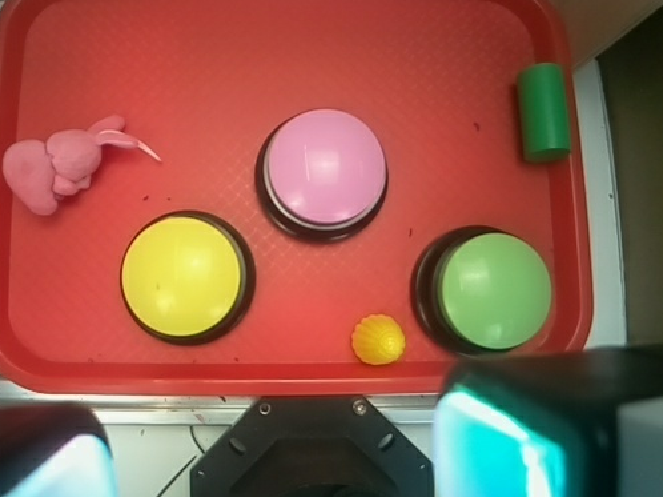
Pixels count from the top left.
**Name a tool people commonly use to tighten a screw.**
A screwdriver

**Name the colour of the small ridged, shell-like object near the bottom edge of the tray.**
Yellow-orange

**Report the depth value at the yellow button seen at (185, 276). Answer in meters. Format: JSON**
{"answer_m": 0.250}

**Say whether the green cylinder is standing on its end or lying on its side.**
The green cylinder is lying on its side.

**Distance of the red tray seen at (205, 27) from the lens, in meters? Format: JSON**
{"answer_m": 0.305}

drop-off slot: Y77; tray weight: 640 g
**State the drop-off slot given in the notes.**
The drop-off slot is Y77.

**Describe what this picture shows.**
A red tray seen from above holds three round buttons in pink, yellow and green, along with a pink bunny-like toy, a green cylinder and a small yellow shell-like object, with parts of a gripper at the bottom edge.

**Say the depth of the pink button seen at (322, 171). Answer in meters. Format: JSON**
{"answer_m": 0.276}

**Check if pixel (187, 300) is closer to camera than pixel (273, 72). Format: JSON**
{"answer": true}

